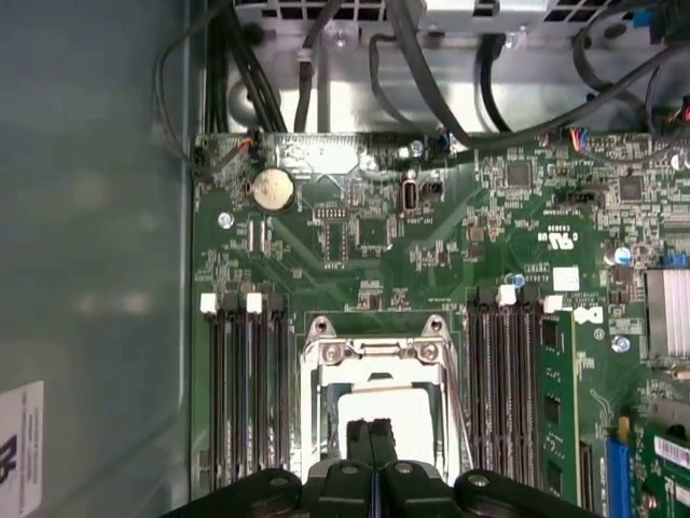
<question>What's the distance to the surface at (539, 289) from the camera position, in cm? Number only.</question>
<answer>21.0</answer>
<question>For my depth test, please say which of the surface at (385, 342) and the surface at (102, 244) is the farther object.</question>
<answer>surface at (385, 342)</answer>
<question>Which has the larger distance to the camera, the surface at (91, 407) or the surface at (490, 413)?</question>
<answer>surface at (490, 413)</answer>
